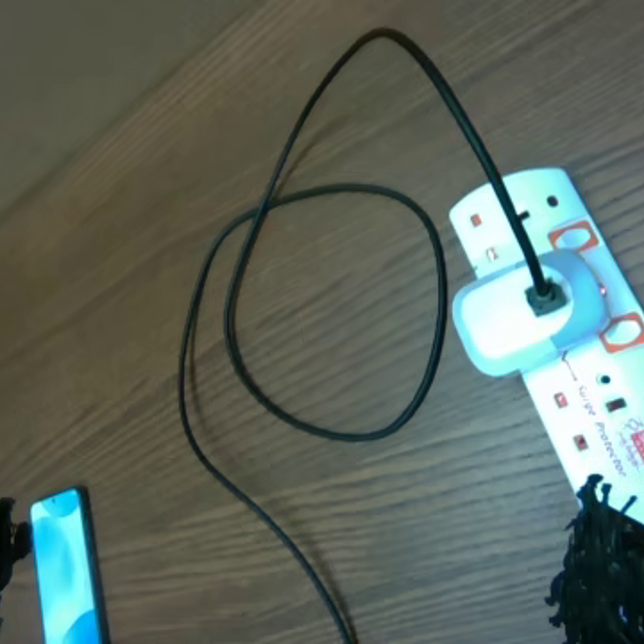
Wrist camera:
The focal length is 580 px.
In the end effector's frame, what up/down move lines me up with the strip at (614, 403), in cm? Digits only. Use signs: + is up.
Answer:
-8.3
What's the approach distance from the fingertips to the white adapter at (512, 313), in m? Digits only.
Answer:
0.186
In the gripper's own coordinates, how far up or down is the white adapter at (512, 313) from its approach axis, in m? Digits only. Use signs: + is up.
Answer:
-0.043
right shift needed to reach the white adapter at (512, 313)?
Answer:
yes
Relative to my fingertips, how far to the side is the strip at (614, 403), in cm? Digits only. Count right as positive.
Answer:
15.5
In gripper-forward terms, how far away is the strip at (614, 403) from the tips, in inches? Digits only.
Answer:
6.6
